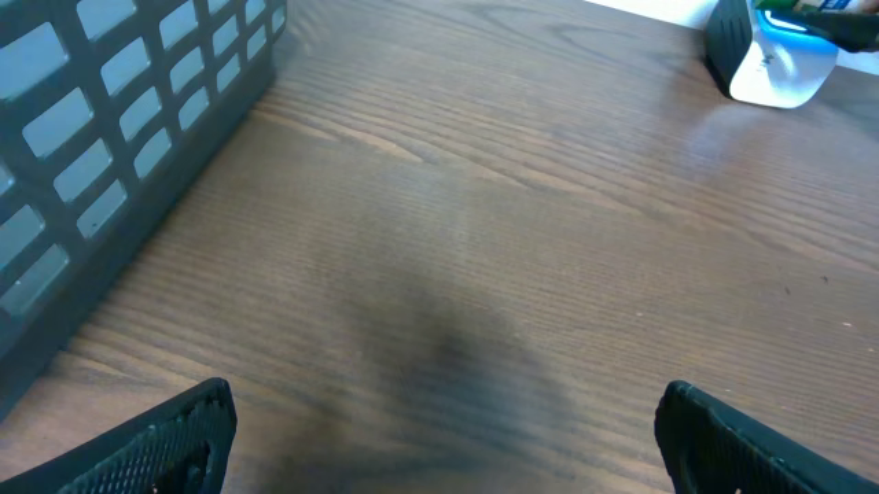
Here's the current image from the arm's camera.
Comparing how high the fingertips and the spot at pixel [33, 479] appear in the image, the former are higher.
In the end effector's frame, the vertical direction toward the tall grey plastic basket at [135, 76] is up.
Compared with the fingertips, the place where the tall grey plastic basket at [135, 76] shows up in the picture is higher.
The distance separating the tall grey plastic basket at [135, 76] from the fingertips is 7 inches.
